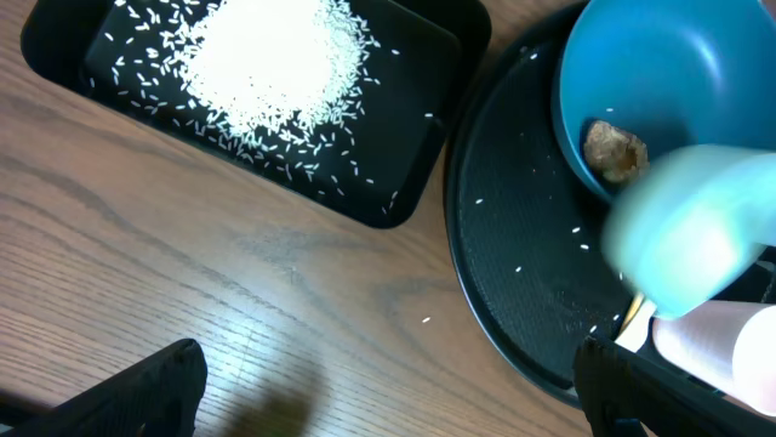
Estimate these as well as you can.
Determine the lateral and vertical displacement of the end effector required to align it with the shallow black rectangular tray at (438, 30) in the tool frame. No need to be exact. right: 39 mm; up: 69 mm
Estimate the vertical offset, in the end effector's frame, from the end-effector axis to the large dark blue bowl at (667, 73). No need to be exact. up: 36 mm
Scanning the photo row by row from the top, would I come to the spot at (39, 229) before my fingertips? yes
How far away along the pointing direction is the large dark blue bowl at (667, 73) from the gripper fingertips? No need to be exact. 300 mm
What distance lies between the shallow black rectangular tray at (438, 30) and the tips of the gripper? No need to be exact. 299 mm
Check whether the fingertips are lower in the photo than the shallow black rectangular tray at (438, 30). yes
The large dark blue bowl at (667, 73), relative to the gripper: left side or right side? right
